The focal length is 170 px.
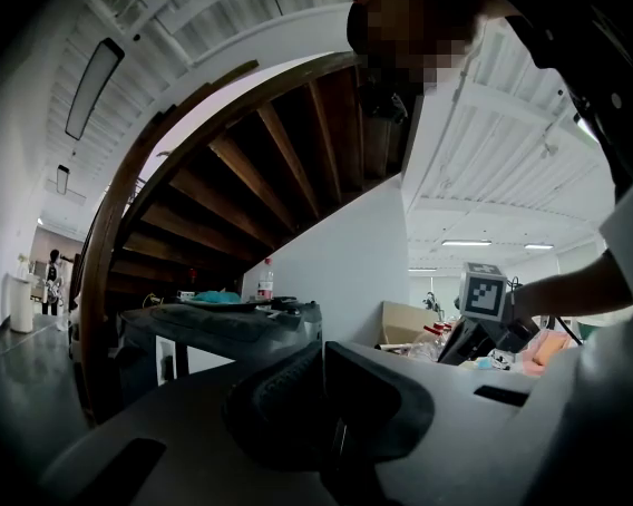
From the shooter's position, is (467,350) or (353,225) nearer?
(467,350)

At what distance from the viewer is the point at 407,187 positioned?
5.459 ft

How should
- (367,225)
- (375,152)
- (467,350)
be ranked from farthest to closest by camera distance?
(367,225) → (375,152) → (467,350)

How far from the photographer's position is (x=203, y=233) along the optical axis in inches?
43.20

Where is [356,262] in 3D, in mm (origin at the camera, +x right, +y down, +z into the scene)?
(377, 90, 1578)

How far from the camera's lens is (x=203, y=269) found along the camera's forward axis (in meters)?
1.35

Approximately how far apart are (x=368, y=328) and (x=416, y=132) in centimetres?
169.6

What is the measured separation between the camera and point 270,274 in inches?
28.20

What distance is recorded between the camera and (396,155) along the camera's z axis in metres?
1.45

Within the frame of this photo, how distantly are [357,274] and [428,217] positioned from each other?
192.6 cm

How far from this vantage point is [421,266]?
4432 millimetres

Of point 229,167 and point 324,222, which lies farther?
point 324,222

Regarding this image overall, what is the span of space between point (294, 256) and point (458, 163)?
2083mm

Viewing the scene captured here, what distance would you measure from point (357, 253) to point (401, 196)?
2.682 feet

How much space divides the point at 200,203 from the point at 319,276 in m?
1.15

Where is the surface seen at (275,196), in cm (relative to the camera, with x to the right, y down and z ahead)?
(-31.1, -43.1, 124.3)

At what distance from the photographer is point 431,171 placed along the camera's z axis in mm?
1355

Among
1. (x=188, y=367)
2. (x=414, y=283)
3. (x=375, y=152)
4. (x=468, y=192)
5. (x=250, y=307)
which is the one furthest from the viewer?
(x=414, y=283)

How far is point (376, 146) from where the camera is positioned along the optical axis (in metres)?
1.25

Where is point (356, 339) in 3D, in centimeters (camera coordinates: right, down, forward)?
(36.2, 79.6, 141.6)

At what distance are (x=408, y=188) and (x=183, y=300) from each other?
83.51 inches

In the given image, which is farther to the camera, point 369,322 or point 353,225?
point 353,225

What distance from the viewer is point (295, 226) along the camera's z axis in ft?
5.52
